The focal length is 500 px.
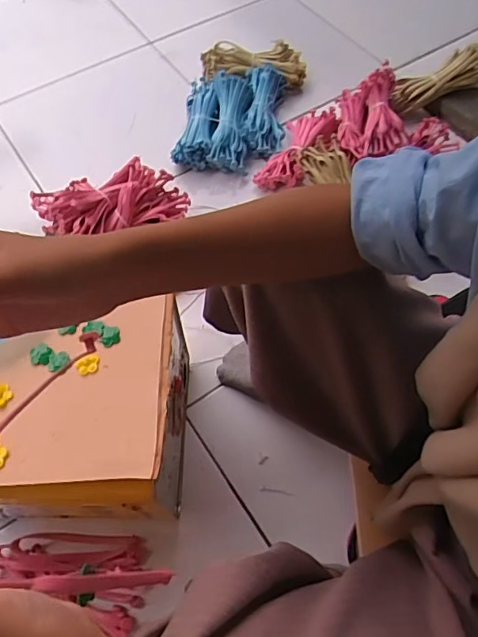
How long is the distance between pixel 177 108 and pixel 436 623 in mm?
1073

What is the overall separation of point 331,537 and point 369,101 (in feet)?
2.43

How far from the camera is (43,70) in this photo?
3.436 ft

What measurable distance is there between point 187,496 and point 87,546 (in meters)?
0.14

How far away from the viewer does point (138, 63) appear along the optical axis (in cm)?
105.4

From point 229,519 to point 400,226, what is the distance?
485 millimetres

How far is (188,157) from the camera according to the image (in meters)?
0.89

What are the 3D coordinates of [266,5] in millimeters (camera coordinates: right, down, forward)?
(65, -745, 1158)

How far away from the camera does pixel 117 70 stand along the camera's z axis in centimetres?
105.1

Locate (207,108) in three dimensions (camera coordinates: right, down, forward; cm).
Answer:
(-6.0, -40.1, 93.7)

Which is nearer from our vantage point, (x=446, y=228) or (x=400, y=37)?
(x=446, y=228)

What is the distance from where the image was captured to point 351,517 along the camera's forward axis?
666mm

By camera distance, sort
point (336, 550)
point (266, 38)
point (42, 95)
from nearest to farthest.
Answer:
1. point (336, 550)
2. point (42, 95)
3. point (266, 38)

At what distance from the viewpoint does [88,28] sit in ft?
3.66

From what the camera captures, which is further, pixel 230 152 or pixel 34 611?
pixel 230 152

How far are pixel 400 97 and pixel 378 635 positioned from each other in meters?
0.90

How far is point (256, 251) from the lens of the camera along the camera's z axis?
0.33 meters

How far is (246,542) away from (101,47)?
103.3 centimetres

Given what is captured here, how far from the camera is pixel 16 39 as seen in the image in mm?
1066

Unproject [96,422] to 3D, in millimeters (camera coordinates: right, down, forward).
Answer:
(-140, 101, 490)

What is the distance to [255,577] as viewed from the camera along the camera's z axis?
1.184ft

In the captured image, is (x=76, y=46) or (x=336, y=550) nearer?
(x=336, y=550)

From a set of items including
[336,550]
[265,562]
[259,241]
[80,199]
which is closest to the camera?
[259,241]
